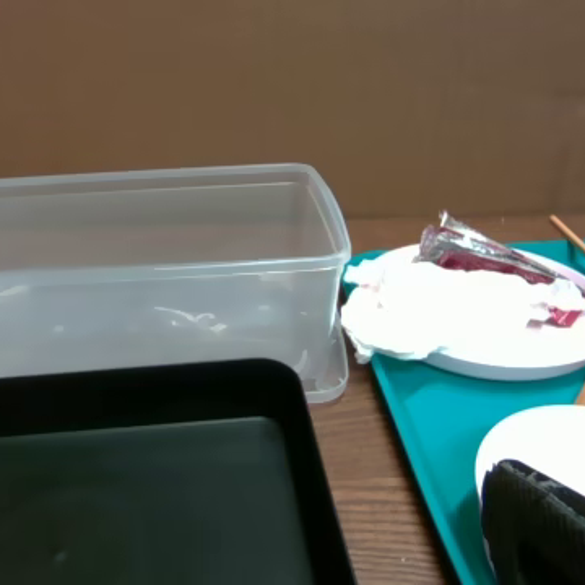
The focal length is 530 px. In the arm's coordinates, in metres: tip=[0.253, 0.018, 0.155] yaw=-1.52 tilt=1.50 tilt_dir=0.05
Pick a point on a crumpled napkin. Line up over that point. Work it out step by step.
Crumpled napkin: pixel (403, 309)
Going straight down, the gripper lands: below the image
Error right in the image ≈ 0.114 m
Error up in the image ≈ 0.247 m
Image right, in the arm's axes = (cos(yaw), sin(yaw)) = (cos(-1.52), sin(-1.52)) = (0.051, -0.999)
Image up, in the arm's axes = (-sin(yaw), cos(yaw)) = (0.999, 0.051)
Move = error right × image right + error up × image up = 0.114 × (0.051, -0.999) + 0.247 × (0.999, 0.051) = (0.253, -0.101) m
Goal = tip + move = (0.253, 0.018) + (0.253, -0.101) = (0.506, -0.083) m
Distance to move = √(0.253² + (-0.101)²) = 0.272 m
Lined up before the move (within 0.02 m)? 0.272 ≥ 0.02, so no
